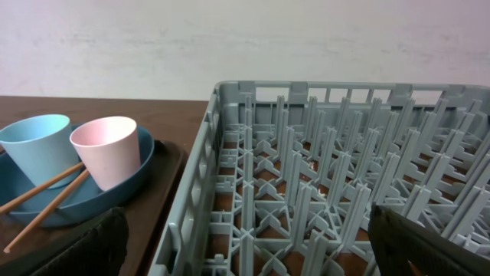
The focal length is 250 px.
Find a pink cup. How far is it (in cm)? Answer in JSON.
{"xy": [99, 133], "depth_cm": 32.9}
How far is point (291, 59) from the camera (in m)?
0.552
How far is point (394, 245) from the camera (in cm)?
8.0
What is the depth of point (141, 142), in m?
0.364
